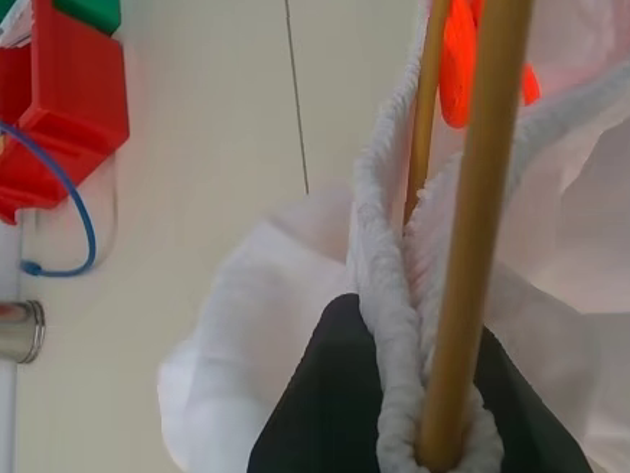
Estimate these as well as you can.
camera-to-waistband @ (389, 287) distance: 6.7 cm
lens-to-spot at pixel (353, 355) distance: 6.4 cm
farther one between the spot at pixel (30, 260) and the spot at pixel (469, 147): the spot at pixel (30, 260)
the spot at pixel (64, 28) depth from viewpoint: 48.3 cm
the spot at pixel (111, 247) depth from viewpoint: 48.0 cm
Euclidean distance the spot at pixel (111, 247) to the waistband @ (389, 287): 44.9 cm
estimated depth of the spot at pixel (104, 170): 51.3 cm
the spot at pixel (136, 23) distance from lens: 51.9 cm
